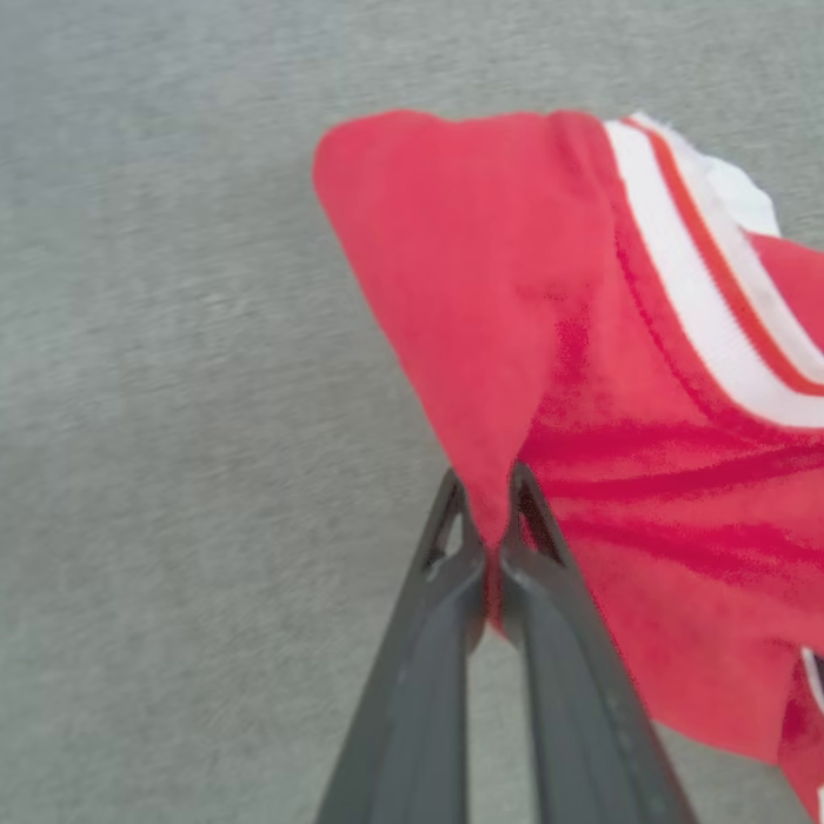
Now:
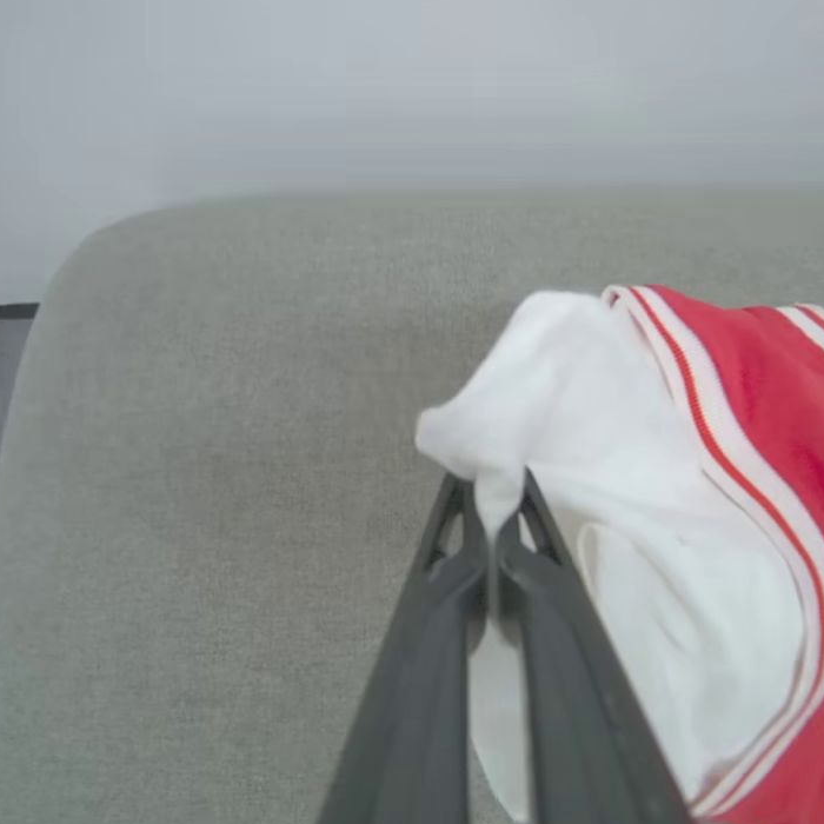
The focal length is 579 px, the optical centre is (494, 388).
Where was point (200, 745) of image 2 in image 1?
out of view
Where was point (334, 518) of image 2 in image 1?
out of view
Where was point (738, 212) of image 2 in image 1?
out of view
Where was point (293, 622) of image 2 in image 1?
out of view
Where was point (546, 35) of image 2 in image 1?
out of view
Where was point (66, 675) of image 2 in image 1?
out of view
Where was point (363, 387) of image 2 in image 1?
out of view
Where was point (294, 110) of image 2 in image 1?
out of view
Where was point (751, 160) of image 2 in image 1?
out of view
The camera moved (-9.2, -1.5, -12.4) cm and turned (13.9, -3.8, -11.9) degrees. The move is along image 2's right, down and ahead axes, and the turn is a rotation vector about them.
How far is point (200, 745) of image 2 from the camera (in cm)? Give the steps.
Match in image 1: out of view, so can't triangulate
Estimated depth: about 24.8 cm
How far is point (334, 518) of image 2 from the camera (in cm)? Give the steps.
Match in image 1: out of view, so can't triangulate
Estimated depth: about 27.6 cm
